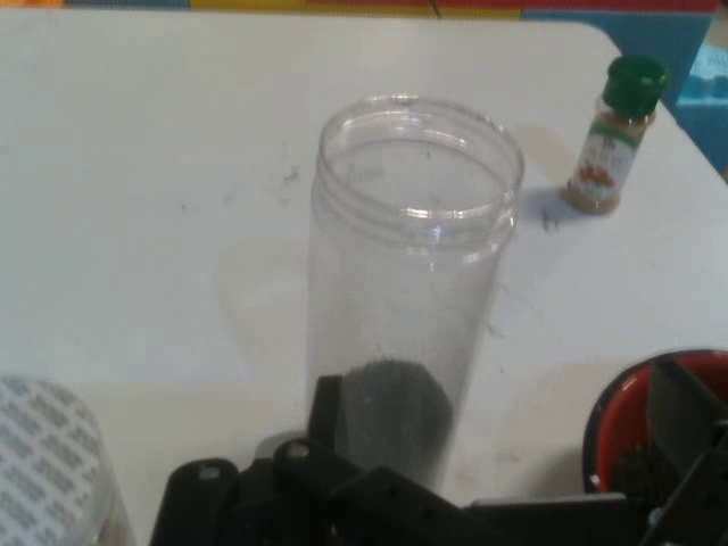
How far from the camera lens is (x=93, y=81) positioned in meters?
0.535

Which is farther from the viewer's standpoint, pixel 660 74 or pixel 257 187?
pixel 257 187

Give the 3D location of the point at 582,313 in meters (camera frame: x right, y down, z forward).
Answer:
(0.126, 0.025, 0.407)

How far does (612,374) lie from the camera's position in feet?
1.228

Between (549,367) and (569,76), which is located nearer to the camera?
(549,367)

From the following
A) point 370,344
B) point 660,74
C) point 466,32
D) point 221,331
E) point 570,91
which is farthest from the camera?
point 466,32

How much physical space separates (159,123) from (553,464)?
358mm

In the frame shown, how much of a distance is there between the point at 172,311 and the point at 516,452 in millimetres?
195

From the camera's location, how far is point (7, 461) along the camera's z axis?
0.184 meters

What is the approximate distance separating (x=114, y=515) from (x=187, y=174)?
30.2 cm

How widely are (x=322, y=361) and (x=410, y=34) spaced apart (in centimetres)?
48.5

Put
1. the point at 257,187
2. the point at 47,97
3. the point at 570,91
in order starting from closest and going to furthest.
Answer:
1. the point at 257,187
2. the point at 47,97
3. the point at 570,91

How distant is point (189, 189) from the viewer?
17.88 inches

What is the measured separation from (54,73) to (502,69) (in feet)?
1.214

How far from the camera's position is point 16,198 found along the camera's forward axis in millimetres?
430

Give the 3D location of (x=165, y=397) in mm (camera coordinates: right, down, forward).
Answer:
(-99, 61, 336)

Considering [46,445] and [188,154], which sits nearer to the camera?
[46,445]

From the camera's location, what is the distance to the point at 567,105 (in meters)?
0.581

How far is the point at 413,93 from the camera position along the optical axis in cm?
56.9

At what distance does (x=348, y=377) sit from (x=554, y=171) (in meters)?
0.334

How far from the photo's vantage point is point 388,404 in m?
0.232

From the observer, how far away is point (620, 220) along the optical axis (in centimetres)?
47.5

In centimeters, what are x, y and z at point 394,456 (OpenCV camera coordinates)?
(0.9, 6.8, 25.1)
